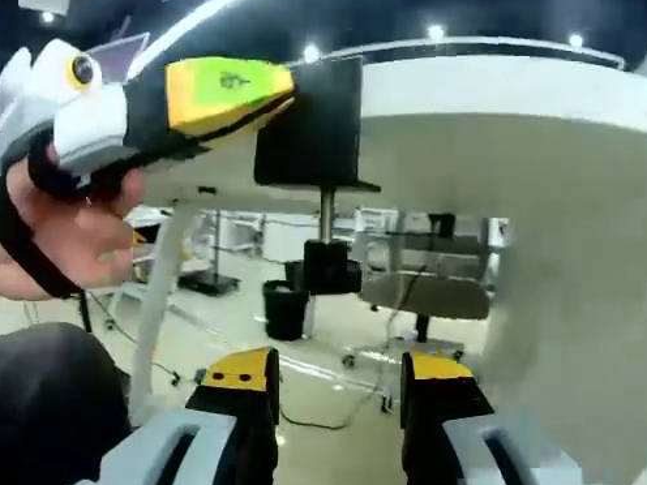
estimated depth of the point at [294, 59]	316.1 cm.
foreground pick, the point at [298, 403] vs the point at [189, 85]	The point at [189, 85].
measured depth of the point at [347, 164]	9.6 cm.
the point at [283, 389] distance from lens	90.1 cm.
distance from the point at [298, 403] to the point at [283, 389]	9.4 cm.
